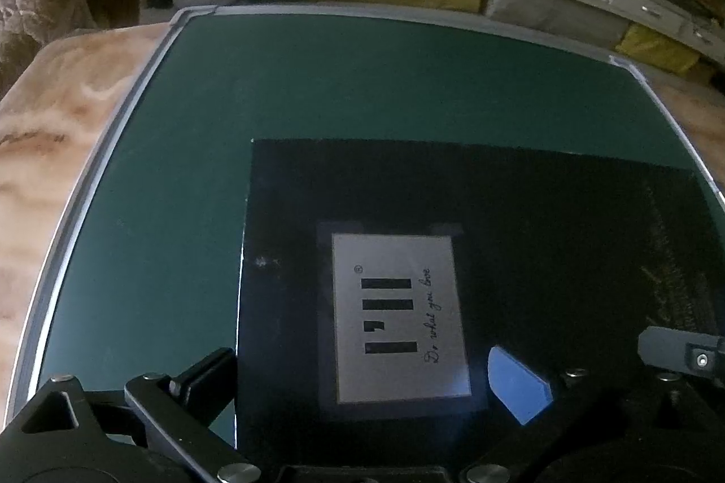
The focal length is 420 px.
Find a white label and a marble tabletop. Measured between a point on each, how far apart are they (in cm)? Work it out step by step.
White label: pixel (398, 316), depth ≈ 14.1 cm
Marble tabletop: pixel (14, 158), depth ≈ 25.6 cm
Difference in the image plane ≈ 31.6 cm
Depth difference = 25.6 - 14.1 = 11.5 cm
Distance = √(difference in the image plane² + depth difference²) = √(31.6² + 11.5²) = 33.6 cm
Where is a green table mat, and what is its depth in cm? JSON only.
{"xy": [353, 73], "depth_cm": 31.9}
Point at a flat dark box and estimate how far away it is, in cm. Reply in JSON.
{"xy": [551, 225], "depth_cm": 16.0}
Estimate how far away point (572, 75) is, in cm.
37.4
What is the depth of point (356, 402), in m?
0.13
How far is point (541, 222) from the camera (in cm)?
16.1
